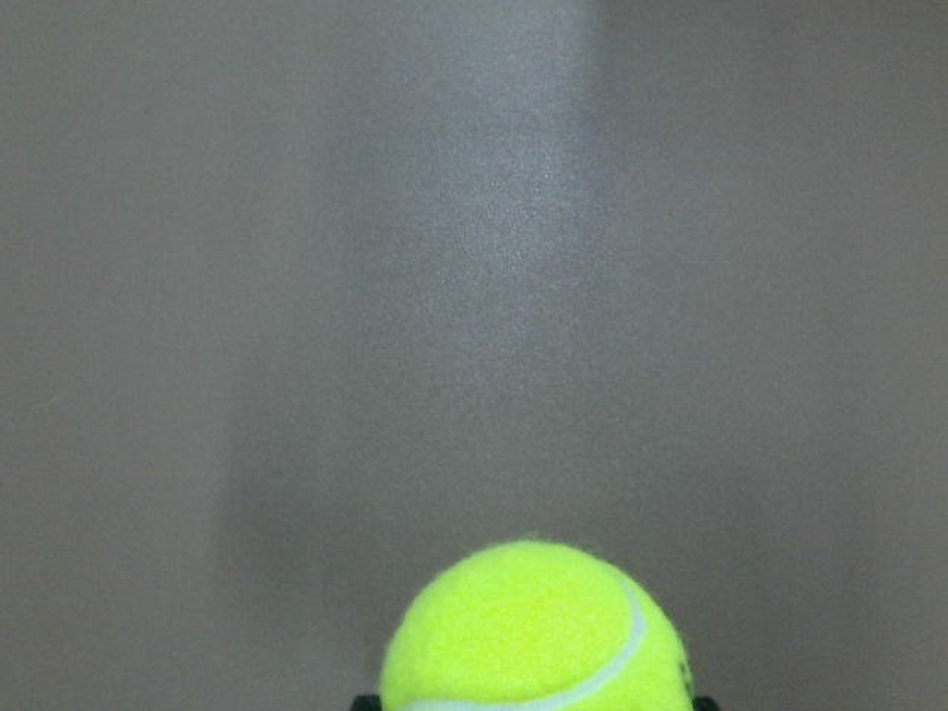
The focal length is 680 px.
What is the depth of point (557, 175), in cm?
21.7
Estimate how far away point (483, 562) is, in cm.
14.2
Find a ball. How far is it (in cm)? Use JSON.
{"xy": [531, 625], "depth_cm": 12.5}
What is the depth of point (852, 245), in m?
0.21
